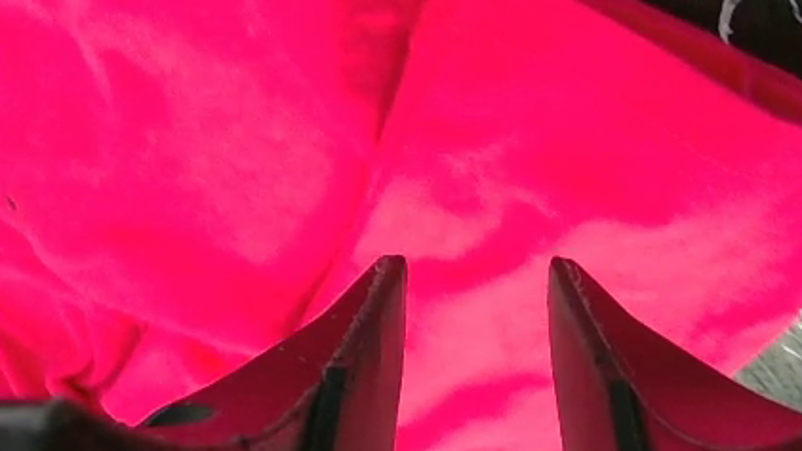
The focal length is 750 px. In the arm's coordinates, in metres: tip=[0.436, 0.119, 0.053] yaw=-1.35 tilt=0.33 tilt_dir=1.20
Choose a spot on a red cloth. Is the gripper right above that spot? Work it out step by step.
Red cloth: pixel (195, 71)
Spot straight below the gripper: (513, 178)
Gap right in the image: about -0.085 m
Gap up in the image: about 0.012 m
Image right, in the arm's axes = (cos(yaw), sin(yaw)) = (cos(-1.35), sin(-1.35)) = (0.219, -0.976)
Image up, in the arm's axes = (-sin(yaw), cos(yaw)) = (0.976, 0.219)
Move = gap right * image right + gap up * image up = -0.085 * (0.219, -0.976) + 0.012 * (0.976, 0.219) = (-0.007, 0.086) m
Goal = tip + move = (0.436, 0.119) + (-0.007, 0.086) = (0.429, 0.205) m
Length of the move = sqrt((-0.007)^2 + 0.086^2) = 0.086 m
Lined up (within 0.02 m)? 0.086 >= 0.02, so no
